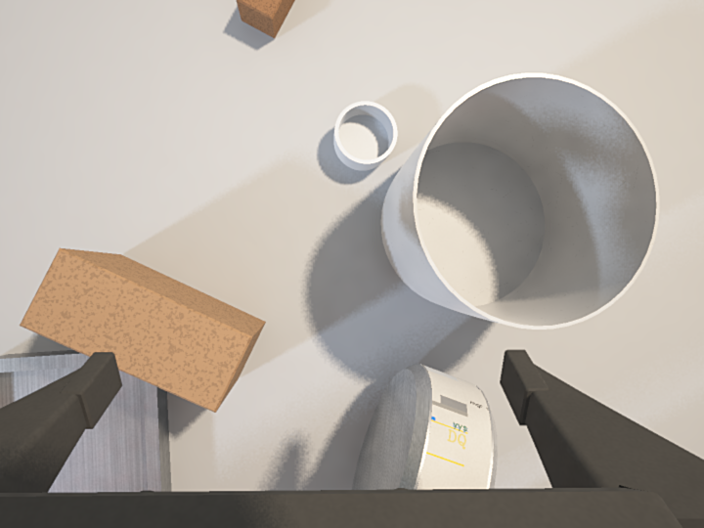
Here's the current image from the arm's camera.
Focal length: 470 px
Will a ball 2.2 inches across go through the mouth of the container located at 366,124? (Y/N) N
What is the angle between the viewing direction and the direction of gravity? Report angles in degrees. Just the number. 5
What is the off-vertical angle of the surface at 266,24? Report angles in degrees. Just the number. 0
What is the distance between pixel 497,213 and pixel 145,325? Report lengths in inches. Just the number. 7.2
